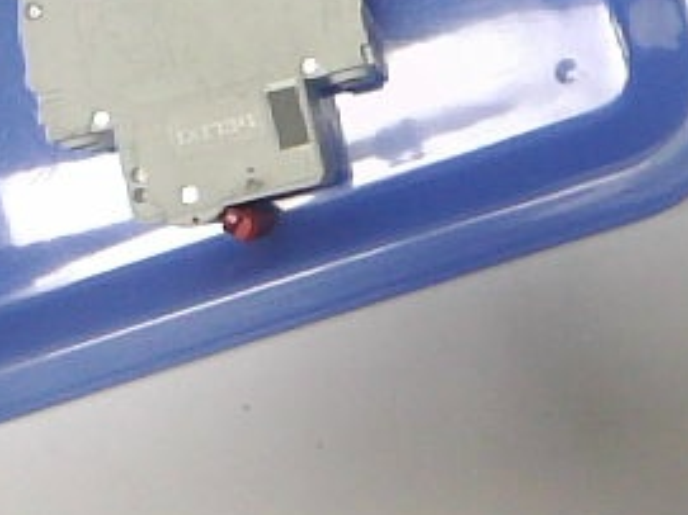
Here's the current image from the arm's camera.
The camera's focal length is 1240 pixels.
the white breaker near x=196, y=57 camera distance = 27.7 cm.
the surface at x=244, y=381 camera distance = 31.9 cm.
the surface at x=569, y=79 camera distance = 30.5 cm.
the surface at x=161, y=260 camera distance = 31.4 cm.
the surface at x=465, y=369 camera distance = 31.3 cm.
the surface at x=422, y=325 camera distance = 31.4 cm.
